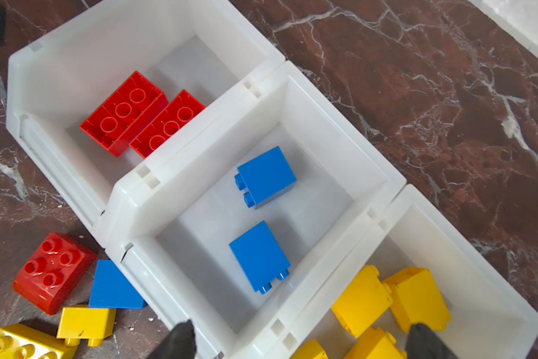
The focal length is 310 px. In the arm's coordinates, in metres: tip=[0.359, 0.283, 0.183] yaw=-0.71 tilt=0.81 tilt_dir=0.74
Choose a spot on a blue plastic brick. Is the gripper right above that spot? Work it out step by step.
Blue plastic brick: pixel (264, 262)
Spot straight below the gripper: (273, 305)
Gap right in the image: about -0.004 m
Gap up in the image: about 0.025 m
Image right, in the arm's axes = (cos(yaw), sin(yaw)) = (cos(-0.71), sin(-0.71)) = (0.758, -0.652)
Image up, in the arm's axes = (-sin(yaw), cos(yaw)) = (0.652, 0.758)
Move = gap right * image right + gap up * image up = -0.004 * (0.758, -0.652) + 0.025 * (0.652, 0.758) = (0.013, 0.022) m
Goal = tip + move = (0.359, 0.283) + (0.013, 0.022) = (0.372, 0.305) m
Length of the move = sqrt(0.013^2 + 0.022^2) = 0.026 m
Lined up (within 0.02 m)? 0.026 >= 0.02, so no
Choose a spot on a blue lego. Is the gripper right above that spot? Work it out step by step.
Blue lego: pixel (113, 292)
Spot straight below the gripper: (273, 305)
Gap right in the image: about -0.116 m
Gap up in the image: about 0.006 m
Image right, in the arm's axes = (cos(yaw), sin(yaw)) = (cos(-0.71), sin(-0.71)) = (0.758, -0.652)
Image up, in the arm's axes = (-sin(yaw), cos(yaw)) = (0.652, 0.758)
Move = gap right * image right + gap up * image up = -0.116 * (0.758, -0.652) + 0.006 * (0.652, 0.758) = (-0.084, 0.080) m
Goal = tip + move = (0.359, 0.283) + (-0.084, 0.080) = (0.275, 0.363) m
Length of the move = sqrt((-0.084)^2 + 0.080^2) = 0.116 m
Lined up (within 0.02 m)? 0.116 >= 0.02, so no
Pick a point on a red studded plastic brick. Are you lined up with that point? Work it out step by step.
Red studded plastic brick: pixel (134, 105)
Spot straight below the gripper: (273, 305)
Gap right in the image: about -0.120 m
Gap up in the image: about 0.147 m
Image right, in the arm's axes = (cos(yaw), sin(yaw)) = (cos(-0.71), sin(-0.71)) = (0.758, -0.652)
Image up, in the arm's axes = (-sin(yaw), cos(yaw)) = (0.652, 0.758)
Move = gap right * image right + gap up * image up = -0.120 * (0.758, -0.652) + 0.147 * (0.652, 0.758) = (0.005, 0.190) m
Goal = tip + move = (0.359, 0.283) + (0.005, 0.190) = (0.364, 0.473) m
Length of the move = sqrt(0.005^2 + 0.190^2) = 0.190 m
Lined up (within 0.02 m)? 0.190 >= 0.02, so no
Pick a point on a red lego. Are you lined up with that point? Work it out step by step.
Red lego: pixel (185, 107)
Spot straight below the gripper: (273, 305)
Gap right in the image: about -0.075 m
Gap up in the image: about 0.146 m
Image right, in the arm's axes = (cos(yaw), sin(yaw)) = (cos(-0.71), sin(-0.71)) = (0.758, -0.652)
Image up, in the arm's axes = (-sin(yaw), cos(yaw)) = (0.652, 0.758)
Move = gap right * image right + gap up * image up = -0.075 * (0.758, -0.652) + 0.146 * (0.652, 0.758) = (0.038, 0.160) m
Goal = tip + move = (0.359, 0.283) + (0.038, 0.160) = (0.397, 0.443) m
Length of the move = sqrt(0.038^2 + 0.160^2) = 0.164 m
Lined up (within 0.02 m)? 0.164 >= 0.02, so no
